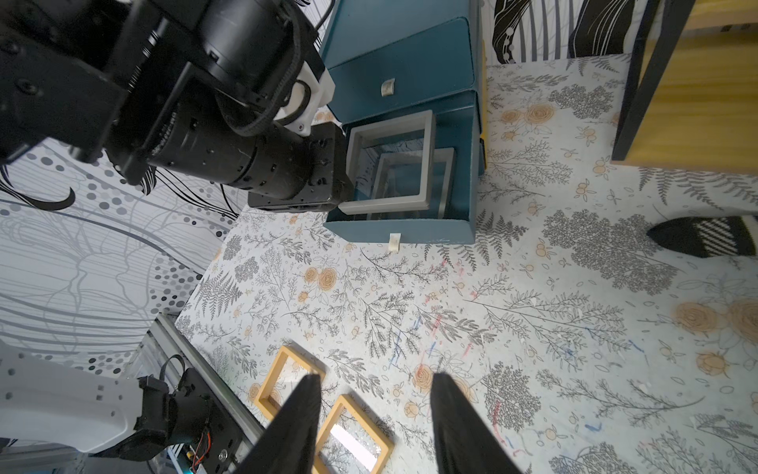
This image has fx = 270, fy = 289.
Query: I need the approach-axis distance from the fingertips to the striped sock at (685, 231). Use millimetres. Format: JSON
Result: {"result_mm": 186}
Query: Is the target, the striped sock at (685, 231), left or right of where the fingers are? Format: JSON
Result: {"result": "right"}
